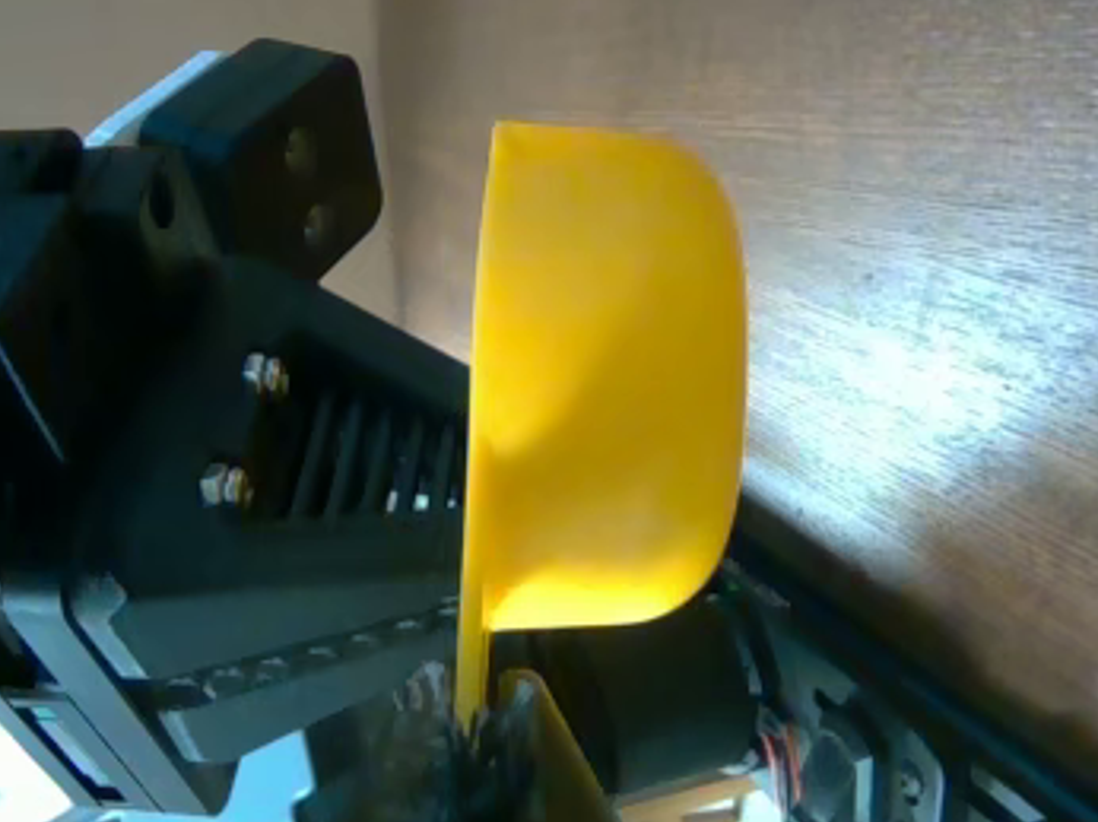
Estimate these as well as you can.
estimated width of the scoop near (610, 322):
2.9 centimeters
the scoop near (610, 322) size along longest axis:
5.3 centimeters
